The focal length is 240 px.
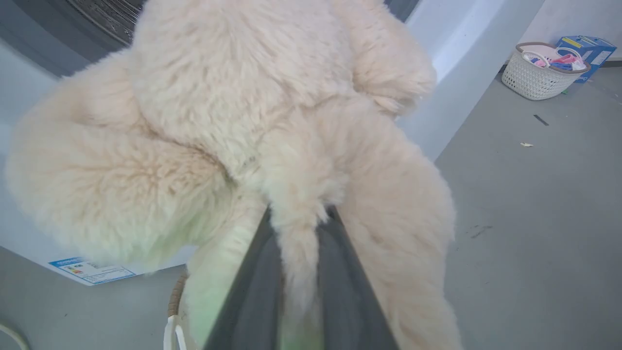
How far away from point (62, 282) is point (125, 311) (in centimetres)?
14.1

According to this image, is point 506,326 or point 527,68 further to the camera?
point 527,68

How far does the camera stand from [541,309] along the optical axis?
0.444 metres

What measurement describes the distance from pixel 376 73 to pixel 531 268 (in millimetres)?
651

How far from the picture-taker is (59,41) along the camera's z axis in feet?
0.509

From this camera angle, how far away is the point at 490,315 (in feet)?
1.425

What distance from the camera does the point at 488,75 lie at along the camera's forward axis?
27.7cm

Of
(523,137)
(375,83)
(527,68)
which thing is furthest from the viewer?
(527,68)

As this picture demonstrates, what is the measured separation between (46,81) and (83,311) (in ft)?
1.393

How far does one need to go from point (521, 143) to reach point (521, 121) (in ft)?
0.478

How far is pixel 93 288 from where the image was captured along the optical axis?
1.355ft

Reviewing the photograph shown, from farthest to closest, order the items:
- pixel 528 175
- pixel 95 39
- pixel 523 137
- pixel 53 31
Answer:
pixel 523 137
pixel 528 175
pixel 95 39
pixel 53 31

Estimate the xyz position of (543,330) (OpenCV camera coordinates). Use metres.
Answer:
(0.451, 0.309, 0.419)

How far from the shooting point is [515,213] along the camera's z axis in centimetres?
59.3

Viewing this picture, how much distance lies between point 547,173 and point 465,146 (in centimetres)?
25.6

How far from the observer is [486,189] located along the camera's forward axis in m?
0.637

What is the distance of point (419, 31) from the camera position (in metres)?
0.232

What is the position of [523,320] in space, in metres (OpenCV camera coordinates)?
(0.416, 0.292, 0.431)

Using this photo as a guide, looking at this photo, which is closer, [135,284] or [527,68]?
[135,284]

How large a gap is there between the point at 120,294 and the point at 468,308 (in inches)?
25.39

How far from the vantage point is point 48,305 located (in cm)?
38.9

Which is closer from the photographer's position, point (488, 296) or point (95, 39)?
point (95, 39)

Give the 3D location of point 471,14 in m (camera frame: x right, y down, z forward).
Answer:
(0.162, -0.153, 0.225)
